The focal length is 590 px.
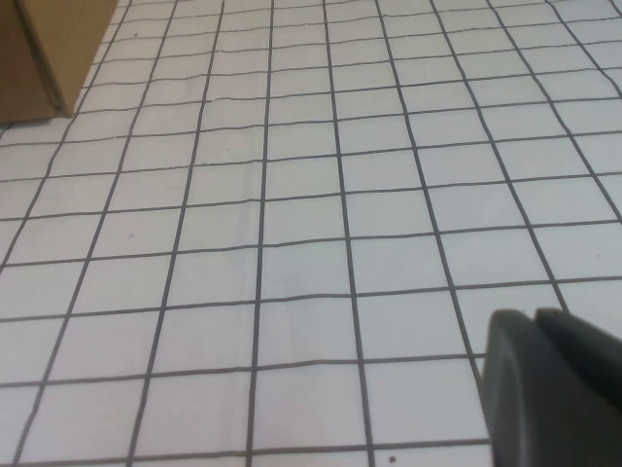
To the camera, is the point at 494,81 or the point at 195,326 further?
the point at 494,81

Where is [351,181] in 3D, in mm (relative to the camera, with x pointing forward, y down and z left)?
(361, -36, -30)

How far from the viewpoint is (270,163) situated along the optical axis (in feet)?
1.247

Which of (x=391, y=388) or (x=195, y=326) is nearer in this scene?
(x=391, y=388)

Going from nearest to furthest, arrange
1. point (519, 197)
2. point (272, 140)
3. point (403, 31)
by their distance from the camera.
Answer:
point (519, 197), point (272, 140), point (403, 31)

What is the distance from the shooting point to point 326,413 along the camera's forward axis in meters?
0.249

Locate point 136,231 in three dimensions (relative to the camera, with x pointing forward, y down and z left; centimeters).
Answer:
(34.4, -0.5, 9.7)

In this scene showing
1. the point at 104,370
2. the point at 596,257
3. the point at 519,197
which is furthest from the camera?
the point at 519,197

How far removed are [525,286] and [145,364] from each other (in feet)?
0.611

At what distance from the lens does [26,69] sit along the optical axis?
410mm

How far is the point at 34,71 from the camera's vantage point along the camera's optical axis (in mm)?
412

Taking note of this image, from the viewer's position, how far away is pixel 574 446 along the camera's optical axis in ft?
0.230

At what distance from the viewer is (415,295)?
0.291 m

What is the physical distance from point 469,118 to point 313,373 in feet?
0.733

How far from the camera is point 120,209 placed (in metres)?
0.359

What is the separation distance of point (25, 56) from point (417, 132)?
27.1 cm

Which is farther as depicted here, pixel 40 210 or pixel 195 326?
pixel 40 210

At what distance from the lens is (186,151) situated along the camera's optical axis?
39.9 centimetres

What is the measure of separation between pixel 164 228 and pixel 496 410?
26.4cm

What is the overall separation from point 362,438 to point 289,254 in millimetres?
113

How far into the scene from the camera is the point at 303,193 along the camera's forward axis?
14.01 inches

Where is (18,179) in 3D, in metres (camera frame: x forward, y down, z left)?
(0.391, -0.040, 0.188)

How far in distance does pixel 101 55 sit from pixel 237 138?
195 millimetres
